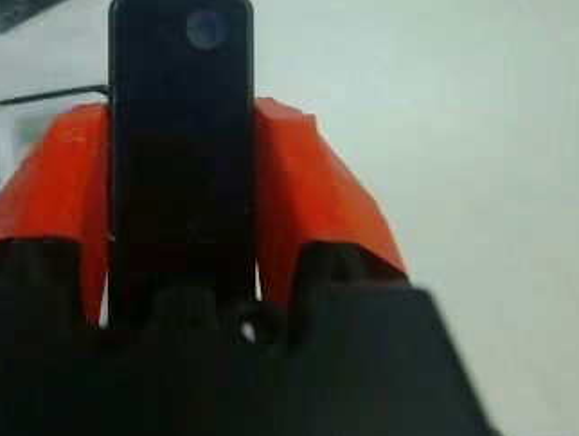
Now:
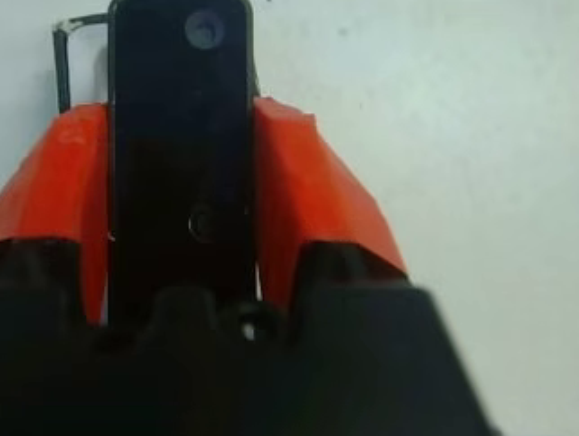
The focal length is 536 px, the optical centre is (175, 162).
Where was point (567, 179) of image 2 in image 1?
hidden
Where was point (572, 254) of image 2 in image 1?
hidden
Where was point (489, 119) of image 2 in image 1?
hidden
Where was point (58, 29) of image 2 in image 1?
out of view
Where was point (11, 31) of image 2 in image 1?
out of view
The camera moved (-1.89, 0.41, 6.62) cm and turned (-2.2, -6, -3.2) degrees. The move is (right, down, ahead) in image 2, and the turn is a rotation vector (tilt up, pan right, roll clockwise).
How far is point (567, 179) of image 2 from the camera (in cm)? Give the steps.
Match in image 1: hidden, so can't triangulate
Estimated depth ≈ 14.5 cm
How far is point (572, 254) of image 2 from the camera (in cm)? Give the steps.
Match in image 1: hidden, so can't triangulate
Estimated depth ≈ 14.0 cm
